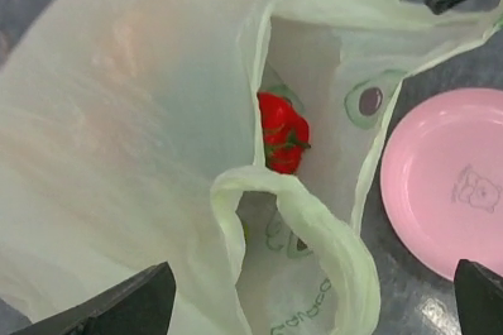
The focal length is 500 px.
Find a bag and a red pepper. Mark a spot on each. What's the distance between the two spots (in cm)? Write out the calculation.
Bag: pixel (81, 113), depth: about 36.1 cm
Red pepper: pixel (287, 132), depth: about 43.9 cm
Offset across the image: about 14.6 cm
Depth offset = 43.9 - 36.1 = 7.8 cm
Total distance = sqrt(offset across the image^2 + depth offset^2) = sqrt(14.6^2 + 7.8^2) = 16.6 cm
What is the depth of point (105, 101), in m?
0.360
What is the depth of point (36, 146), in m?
0.352
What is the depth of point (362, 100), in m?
0.374
